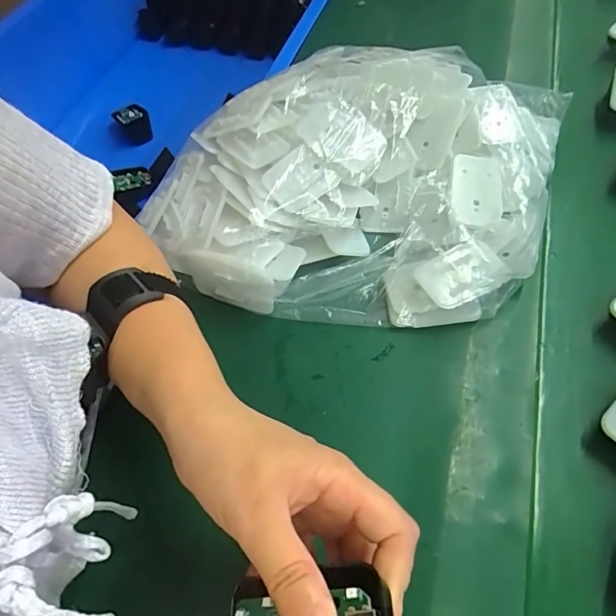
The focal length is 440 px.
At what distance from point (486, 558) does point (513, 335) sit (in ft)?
0.496

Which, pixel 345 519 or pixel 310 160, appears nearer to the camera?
pixel 345 519

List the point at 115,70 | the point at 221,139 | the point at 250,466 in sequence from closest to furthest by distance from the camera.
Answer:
1. the point at 250,466
2. the point at 221,139
3. the point at 115,70

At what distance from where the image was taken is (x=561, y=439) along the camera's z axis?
297 mm

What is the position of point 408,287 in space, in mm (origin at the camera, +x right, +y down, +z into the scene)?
(78, -16, 344)

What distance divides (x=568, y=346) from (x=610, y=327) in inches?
1.45

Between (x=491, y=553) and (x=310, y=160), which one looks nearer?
(x=491, y=553)

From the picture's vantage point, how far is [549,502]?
0.279 metres

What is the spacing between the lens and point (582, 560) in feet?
0.848

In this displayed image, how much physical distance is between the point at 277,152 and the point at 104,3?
59.8cm

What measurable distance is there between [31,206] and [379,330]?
0.779 ft

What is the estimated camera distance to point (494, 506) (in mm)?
270

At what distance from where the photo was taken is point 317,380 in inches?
12.82

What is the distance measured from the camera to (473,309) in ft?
1.063

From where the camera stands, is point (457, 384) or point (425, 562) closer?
point (425, 562)

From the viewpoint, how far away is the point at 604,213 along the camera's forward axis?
397mm

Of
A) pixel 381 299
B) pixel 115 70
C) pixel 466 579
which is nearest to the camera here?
pixel 466 579

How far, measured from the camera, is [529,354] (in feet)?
1.047

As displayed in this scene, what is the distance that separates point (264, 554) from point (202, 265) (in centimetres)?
22.7

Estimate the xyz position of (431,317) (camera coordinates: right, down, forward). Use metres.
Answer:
(0.091, 0.007, 0.328)

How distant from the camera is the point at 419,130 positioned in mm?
390

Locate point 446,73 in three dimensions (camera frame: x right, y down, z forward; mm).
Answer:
(117, -198, 373)

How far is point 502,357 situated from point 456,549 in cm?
13.2
